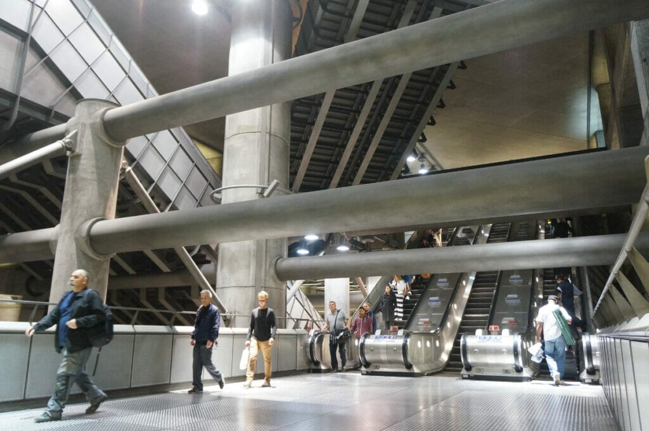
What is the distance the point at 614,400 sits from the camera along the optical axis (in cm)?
504

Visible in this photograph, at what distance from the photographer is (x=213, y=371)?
323 inches

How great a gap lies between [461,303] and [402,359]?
4458 millimetres

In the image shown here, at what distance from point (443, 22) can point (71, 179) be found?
703 cm

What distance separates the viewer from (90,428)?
4.95 metres

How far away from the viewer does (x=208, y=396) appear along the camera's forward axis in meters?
7.61

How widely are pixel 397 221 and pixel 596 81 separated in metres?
18.9

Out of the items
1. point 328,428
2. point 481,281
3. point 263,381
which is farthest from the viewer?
point 481,281

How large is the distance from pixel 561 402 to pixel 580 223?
14.2 m

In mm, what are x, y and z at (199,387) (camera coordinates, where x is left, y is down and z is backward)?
(2081, 2860, -8164)

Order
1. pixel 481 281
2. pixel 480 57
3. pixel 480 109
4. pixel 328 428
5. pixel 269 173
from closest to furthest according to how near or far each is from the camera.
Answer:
1. pixel 328 428
2. pixel 269 173
3. pixel 481 281
4. pixel 480 57
5. pixel 480 109

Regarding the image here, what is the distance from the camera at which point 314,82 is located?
811 cm

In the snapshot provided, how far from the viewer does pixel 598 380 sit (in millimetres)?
9406

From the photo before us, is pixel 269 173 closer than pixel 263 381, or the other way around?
pixel 263 381

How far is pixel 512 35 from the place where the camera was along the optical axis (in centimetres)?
679

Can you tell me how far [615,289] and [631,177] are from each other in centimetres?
139

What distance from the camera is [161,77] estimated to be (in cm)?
2278

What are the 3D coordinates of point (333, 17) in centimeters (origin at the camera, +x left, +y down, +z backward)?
(-26, -599, -1484)

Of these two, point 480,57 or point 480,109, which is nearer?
point 480,57

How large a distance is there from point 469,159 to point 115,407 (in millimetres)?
28477

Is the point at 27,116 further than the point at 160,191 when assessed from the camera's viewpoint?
No

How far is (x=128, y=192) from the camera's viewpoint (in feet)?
41.1

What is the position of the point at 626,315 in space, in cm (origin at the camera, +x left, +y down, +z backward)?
(-295, 98, -480)
